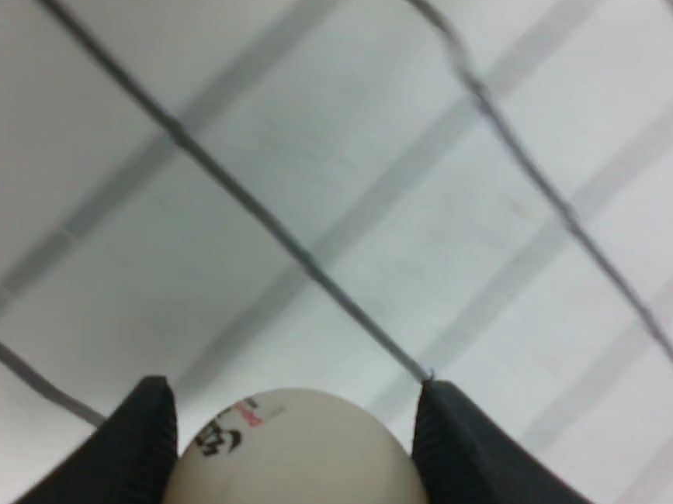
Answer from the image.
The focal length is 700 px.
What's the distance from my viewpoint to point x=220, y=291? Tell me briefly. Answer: 15.5 cm.
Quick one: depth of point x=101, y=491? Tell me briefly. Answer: The camera is 7.8 cm from point x=101, y=491.
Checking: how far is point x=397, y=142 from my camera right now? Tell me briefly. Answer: Depth: 16.6 cm.
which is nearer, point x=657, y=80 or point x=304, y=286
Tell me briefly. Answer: It looks like point x=304, y=286 is nearer.
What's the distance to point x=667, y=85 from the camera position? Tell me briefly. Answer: It's 19.2 cm away.
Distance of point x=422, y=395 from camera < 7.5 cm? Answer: no
